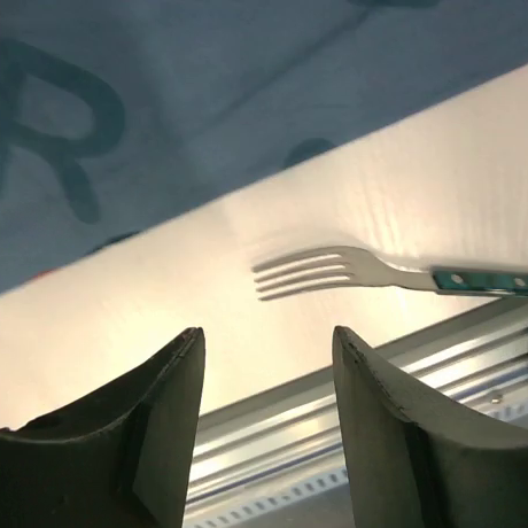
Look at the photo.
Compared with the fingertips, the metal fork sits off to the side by 0.027 metres right.
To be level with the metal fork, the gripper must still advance 0.067 metres.
